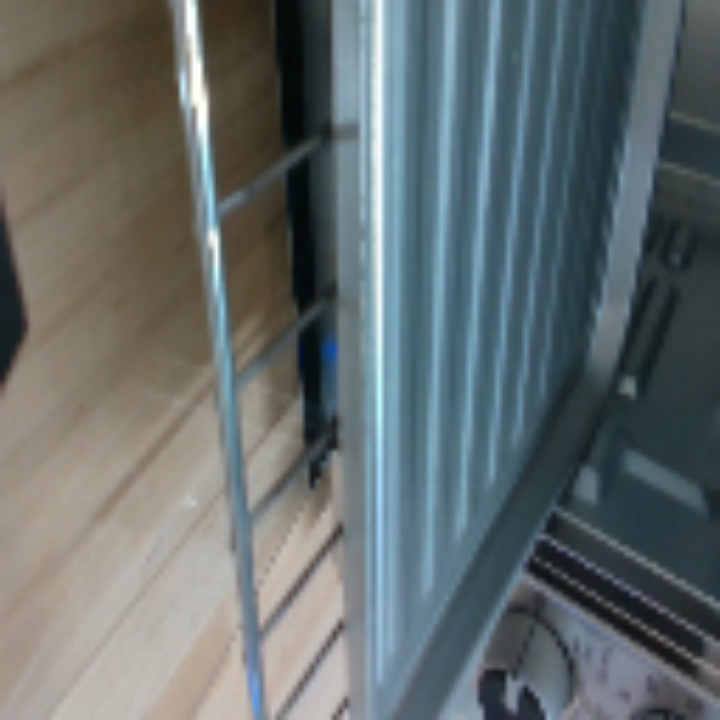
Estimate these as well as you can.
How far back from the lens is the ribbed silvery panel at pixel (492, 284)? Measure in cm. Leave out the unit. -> 20
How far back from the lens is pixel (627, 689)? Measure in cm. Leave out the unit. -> 27
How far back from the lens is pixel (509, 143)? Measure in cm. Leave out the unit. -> 19
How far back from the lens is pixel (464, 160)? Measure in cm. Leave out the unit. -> 17
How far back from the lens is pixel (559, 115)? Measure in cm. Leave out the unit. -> 22
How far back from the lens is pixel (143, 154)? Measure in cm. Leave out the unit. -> 20
